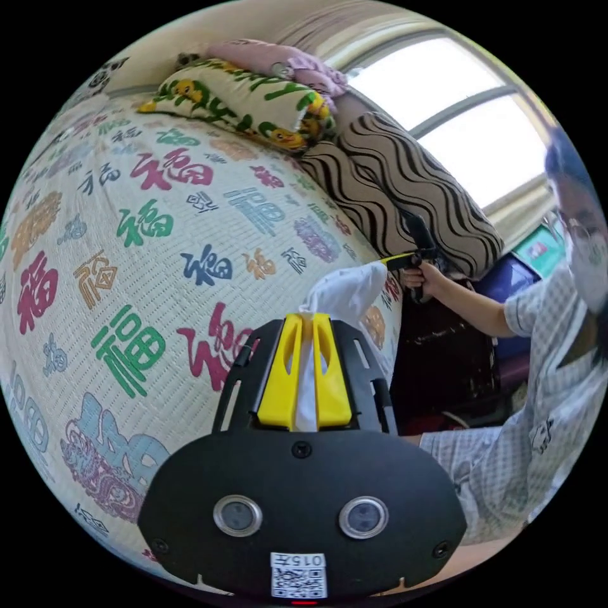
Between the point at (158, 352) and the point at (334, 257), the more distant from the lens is the point at (334, 257).
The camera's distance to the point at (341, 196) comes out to 73.2 centimetres.
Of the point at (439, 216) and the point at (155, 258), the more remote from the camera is the point at (439, 216).
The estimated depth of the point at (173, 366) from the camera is 17.7 centimetres.
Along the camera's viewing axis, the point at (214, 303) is 24.1 centimetres out.
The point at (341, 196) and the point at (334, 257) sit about 44.6 centimetres from each other.
